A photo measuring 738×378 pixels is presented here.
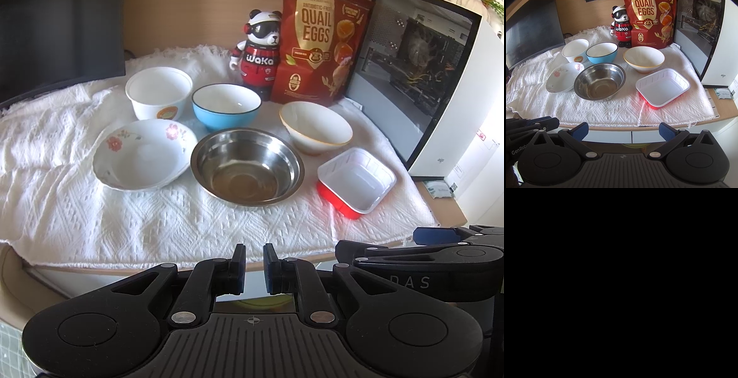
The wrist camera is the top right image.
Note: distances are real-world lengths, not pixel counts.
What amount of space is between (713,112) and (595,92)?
0.412m

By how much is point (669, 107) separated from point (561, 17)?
0.786 m

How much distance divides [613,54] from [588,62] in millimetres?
154

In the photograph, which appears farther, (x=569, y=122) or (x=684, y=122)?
(x=569, y=122)

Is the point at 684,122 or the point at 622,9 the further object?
the point at 622,9

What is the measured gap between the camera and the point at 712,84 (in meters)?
0.321

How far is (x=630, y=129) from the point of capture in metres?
0.284

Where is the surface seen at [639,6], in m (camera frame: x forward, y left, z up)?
(0.347, -0.072, 0.404)

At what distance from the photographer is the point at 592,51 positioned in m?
0.458

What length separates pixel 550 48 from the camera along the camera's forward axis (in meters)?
0.512

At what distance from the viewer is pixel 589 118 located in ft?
1.015

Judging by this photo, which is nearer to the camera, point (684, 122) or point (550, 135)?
point (550, 135)

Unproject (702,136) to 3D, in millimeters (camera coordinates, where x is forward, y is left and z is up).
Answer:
(66, -65, -32)

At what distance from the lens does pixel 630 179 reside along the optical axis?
0.126 feet

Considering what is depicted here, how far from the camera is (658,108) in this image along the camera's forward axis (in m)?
0.294

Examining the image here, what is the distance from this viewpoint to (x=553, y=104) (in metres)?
0.358

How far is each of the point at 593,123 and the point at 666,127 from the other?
0.780ft

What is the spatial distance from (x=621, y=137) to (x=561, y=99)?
0.860 feet

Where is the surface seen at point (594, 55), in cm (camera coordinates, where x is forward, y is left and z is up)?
(46.0, 13.0, 19.2)

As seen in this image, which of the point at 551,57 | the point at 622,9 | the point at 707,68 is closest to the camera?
the point at 707,68

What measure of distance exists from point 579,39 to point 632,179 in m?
0.611

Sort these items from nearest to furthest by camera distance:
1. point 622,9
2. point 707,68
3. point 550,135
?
point 550,135, point 707,68, point 622,9

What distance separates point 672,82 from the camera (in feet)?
1.212
